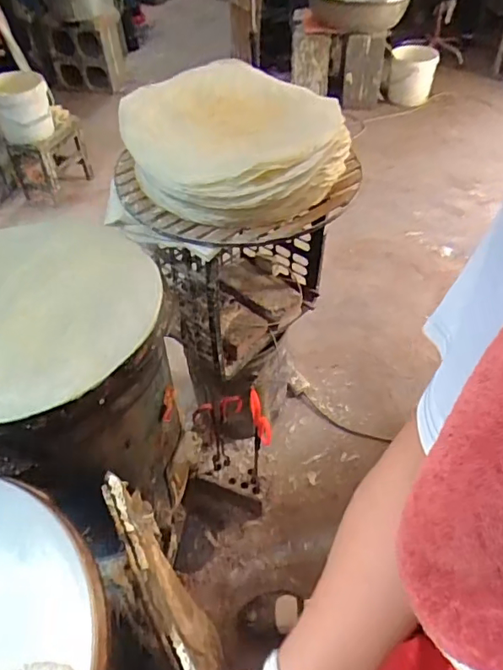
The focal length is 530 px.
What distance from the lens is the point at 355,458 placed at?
158.9cm

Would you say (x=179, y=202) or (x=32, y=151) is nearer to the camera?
(x=179, y=202)

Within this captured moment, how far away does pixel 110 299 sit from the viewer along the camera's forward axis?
0.776m

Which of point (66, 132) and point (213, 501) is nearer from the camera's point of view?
point (213, 501)

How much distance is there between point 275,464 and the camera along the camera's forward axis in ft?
5.166

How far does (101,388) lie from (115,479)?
121 millimetres

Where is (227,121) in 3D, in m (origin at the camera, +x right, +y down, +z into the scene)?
(-0.043, -0.379, 0.943)

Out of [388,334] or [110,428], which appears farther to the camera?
[388,334]

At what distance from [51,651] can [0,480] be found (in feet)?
0.611

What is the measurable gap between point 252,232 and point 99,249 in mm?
261

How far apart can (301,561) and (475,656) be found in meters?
1.256

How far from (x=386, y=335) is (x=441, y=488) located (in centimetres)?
172.2

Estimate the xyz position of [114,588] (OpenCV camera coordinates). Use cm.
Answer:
(-25.7, 47.5, 100.5)

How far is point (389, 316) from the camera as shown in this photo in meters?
1.973

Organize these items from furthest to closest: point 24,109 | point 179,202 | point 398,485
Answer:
point 24,109 → point 179,202 → point 398,485

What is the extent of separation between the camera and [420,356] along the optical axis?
1.806 m

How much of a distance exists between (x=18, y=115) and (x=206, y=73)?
1711 mm

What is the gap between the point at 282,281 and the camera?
1.434 m

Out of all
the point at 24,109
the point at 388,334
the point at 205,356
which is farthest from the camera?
the point at 24,109

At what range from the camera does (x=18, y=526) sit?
0.531 metres

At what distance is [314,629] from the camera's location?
0.369 metres

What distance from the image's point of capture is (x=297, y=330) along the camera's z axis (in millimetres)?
1902

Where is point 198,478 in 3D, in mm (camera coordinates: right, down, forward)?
(-143, 388, 1448)
